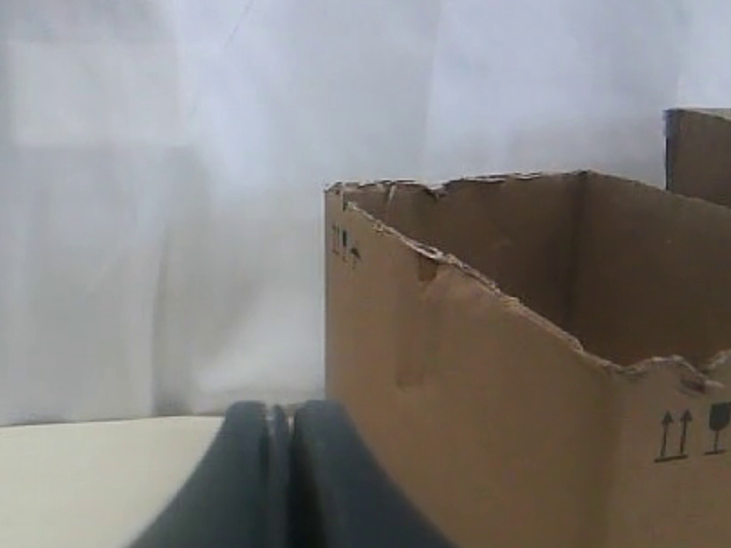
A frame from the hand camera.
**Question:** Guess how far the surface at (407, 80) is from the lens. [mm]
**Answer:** Depth: 683 millimetres.

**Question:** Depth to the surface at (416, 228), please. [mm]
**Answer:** It's roughly 653 millimetres from the lens.

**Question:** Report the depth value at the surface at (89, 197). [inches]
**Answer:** I'd estimate 25.3 inches.

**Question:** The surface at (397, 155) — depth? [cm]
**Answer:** The camera is 69.6 centimetres from the surface at (397, 155).

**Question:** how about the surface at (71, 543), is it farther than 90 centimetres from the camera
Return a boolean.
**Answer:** false

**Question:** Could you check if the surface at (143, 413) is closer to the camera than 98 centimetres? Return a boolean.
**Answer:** true

